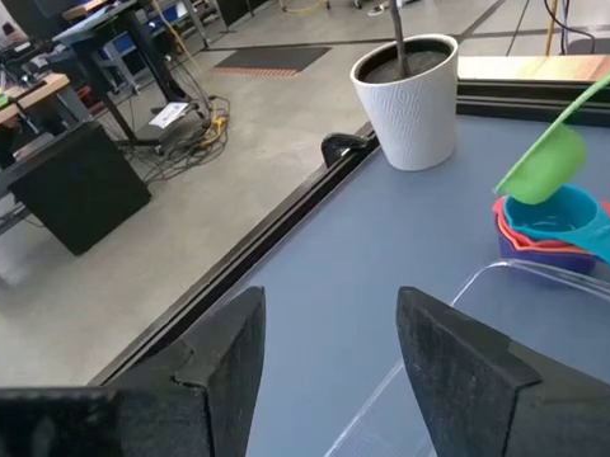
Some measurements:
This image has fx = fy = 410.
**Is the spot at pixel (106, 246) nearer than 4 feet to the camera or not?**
no

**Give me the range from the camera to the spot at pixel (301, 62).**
12 feet

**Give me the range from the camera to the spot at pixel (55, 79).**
8 feet

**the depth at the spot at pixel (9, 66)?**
8 feet

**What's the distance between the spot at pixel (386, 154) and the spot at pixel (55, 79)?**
9 feet

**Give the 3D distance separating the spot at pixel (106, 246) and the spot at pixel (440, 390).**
9 feet

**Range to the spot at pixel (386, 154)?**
2 feet

